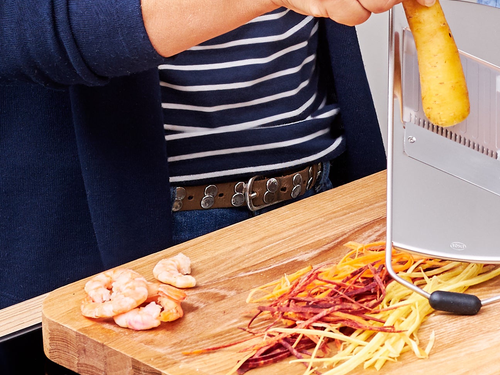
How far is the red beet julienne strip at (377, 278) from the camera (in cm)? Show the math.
Edges: (369, 263), (384, 294)
Physical span: about 2.8 cm
Span in pixels = sqrt((384 - 369)^2 + (294 - 263)^2) = 34 px
Focal length: about 2710 px
Depth = focal length * physical span / span in pixels = 2710 * 2.8 / 34 = 223.2 cm
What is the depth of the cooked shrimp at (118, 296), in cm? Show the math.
Edges: (81, 307), (148, 284)
Physical span: about 5.7 cm
Span in pixels = sqrt((148 - 81)^2 + (307 - 284)^2) = 71 px
Depth = focal length * physical span / span in pixels = 2710 * 5.7 / 71 = 217.6 cm
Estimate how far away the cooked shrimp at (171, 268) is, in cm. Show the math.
Edges: (152, 270), (190, 270)
Physical span: about 3.1 cm
Span in pixels = 190 - 152 = 38 px
Depth = focal length * physical span / span in pixels = 2710 * 3.1 / 38 = 221.1 cm
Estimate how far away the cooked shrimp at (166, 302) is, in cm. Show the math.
Edges: (167, 284), (167, 321)
Physical span: about 3.0 cm
Span in pixels = 321 - 284 = 37 px
Depth = focal length * physical span / span in pixels = 2710 * 3.0 / 37 = 219.7 cm
